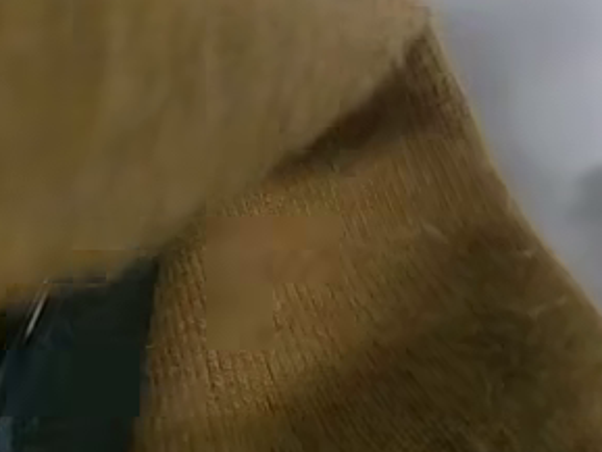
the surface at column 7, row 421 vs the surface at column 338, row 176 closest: The surface at column 7, row 421
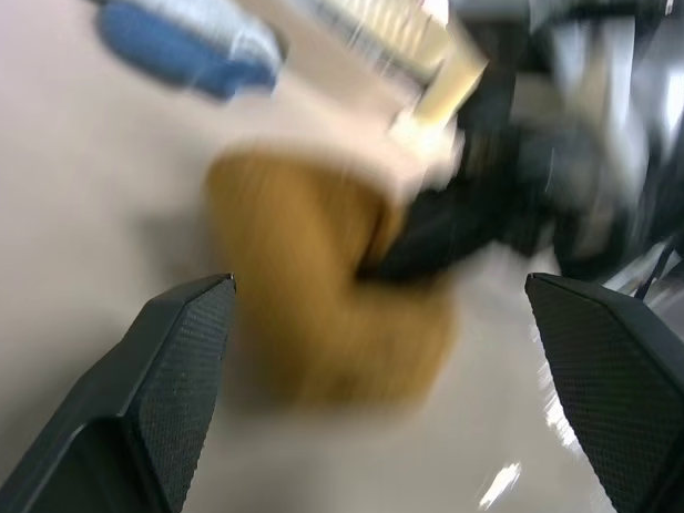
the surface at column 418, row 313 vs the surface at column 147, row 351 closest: The surface at column 147, row 351
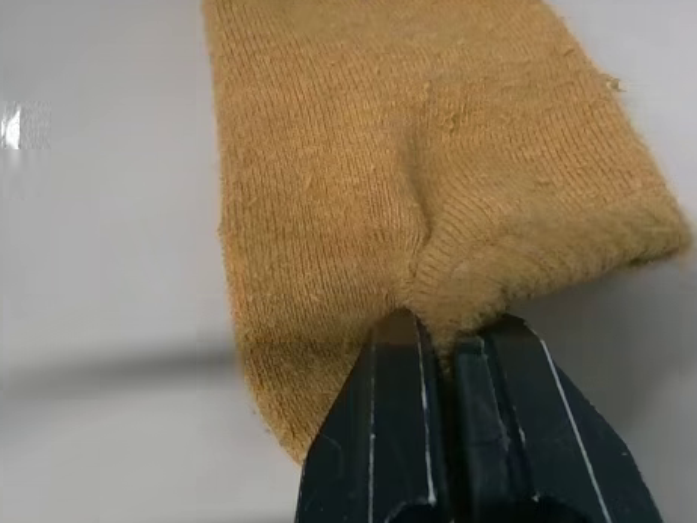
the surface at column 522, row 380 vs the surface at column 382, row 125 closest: The surface at column 522, row 380
